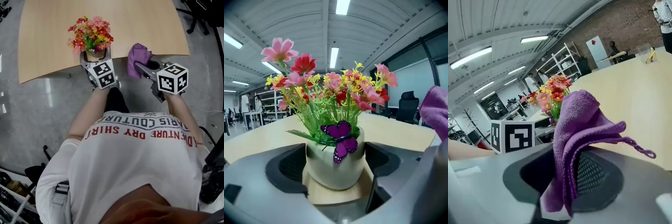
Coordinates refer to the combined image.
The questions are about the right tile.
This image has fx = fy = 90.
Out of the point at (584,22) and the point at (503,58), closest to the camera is the point at (584,22).
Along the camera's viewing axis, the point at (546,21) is 7.7 ft out.
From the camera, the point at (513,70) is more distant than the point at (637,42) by 9.6 ft.
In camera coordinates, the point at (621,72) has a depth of 1.7 ft.
